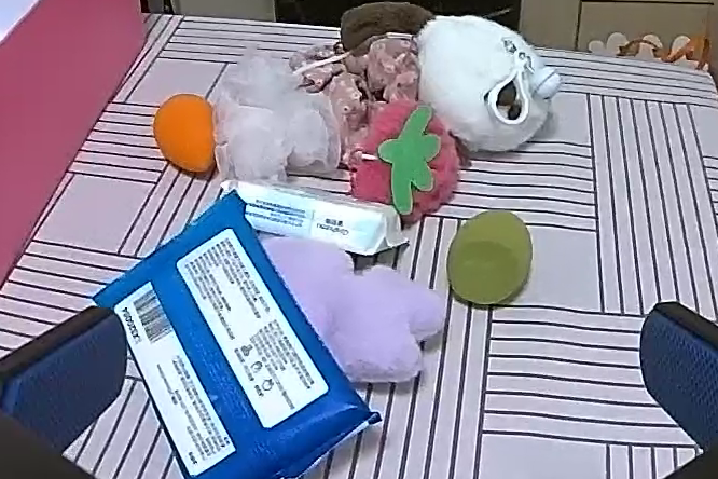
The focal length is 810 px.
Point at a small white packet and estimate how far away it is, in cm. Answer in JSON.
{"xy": [313, 216], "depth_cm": 38.6}
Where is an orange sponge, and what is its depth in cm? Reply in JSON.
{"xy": [185, 129], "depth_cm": 45.2}
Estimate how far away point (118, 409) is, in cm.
33.0
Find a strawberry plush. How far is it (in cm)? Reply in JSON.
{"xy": [410, 159], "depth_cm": 41.7}
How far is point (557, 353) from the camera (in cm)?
35.7
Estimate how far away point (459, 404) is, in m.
0.336
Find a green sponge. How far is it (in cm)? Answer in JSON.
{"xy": [487, 259], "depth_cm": 37.1}
